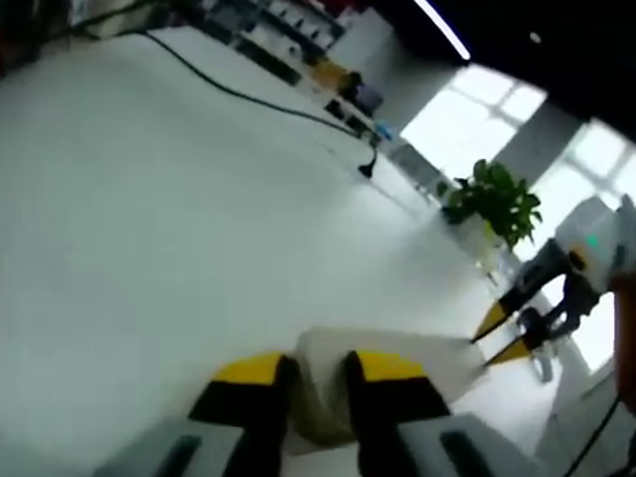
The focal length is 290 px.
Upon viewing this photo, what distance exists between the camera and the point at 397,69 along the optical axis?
455.6 centimetres

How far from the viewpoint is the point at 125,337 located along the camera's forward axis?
0.279 feet

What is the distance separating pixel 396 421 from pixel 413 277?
296mm

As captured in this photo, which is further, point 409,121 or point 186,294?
point 409,121

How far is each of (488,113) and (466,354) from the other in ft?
12.397

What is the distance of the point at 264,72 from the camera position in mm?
772

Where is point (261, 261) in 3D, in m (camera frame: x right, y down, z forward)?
(-0.035, 0.014, 0.175)

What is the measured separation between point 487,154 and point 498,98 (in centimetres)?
91.0

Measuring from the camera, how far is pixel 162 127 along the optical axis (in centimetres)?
19.8

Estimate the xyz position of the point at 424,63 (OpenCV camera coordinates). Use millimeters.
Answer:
(1951, -3180, 4197)

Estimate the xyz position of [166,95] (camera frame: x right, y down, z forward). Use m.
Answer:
(-0.160, -0.148, 0.240)

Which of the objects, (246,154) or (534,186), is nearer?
(246,154)

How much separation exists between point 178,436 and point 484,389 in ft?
1.067

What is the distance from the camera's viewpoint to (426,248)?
50.6 centimetres

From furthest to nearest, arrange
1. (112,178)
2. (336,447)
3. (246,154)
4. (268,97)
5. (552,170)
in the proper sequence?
1. (552,170)
2. (268,97)
3. (246,154)
4. (112,178)
5. (336,447)

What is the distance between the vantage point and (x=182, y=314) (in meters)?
0.112

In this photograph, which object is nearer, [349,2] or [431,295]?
[431,295]

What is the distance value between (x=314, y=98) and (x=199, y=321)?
288.6 cm

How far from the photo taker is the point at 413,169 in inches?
105.78

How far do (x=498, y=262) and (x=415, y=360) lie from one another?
96.7 cm

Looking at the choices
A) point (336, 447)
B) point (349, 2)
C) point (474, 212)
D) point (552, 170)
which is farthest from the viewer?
point (349, 2)

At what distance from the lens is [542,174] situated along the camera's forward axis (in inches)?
83.23

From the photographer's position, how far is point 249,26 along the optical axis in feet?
11.430
